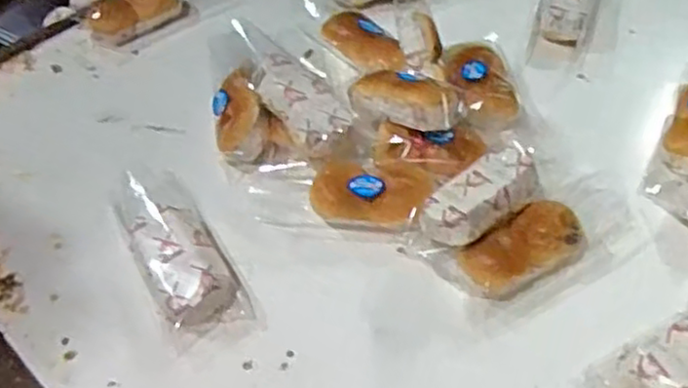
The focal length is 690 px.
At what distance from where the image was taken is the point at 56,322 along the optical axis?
711 mm

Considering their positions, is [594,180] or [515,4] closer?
[594,180]

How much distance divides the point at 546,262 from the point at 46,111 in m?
0.656

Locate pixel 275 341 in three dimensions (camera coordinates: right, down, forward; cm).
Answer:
(-6.9, 14.8, 69.2)

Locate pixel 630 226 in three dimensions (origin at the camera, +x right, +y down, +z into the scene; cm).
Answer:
(30.7, 3.5, 74.2)

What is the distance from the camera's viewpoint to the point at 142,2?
101.1 cm

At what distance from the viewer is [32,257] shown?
29.75 inches

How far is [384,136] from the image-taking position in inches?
31.80

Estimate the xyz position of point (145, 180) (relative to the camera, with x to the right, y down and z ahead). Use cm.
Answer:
(-22.6, -1.5, 78.8)

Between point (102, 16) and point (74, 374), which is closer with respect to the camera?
point (74, 374)

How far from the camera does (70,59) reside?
96.8cm

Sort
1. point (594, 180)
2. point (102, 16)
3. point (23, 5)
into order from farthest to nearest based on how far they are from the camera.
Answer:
1. point (23, 5)
2. point (102, 16)
3. point (594, 180)

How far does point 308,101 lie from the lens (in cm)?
77.3

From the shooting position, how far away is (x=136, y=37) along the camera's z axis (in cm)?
99.3

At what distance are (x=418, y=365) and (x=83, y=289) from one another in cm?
35.8

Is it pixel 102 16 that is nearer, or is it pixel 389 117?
pixel 389 117

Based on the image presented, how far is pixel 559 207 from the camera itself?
0.705m

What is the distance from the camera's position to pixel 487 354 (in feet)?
2.200

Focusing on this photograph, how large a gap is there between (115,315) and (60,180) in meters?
0.200

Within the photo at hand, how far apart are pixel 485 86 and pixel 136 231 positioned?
44.3 centimetres

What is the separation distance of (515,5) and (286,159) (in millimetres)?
440

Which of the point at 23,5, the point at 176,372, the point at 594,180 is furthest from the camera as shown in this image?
the point at 23,5

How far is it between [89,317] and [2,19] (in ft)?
3.066
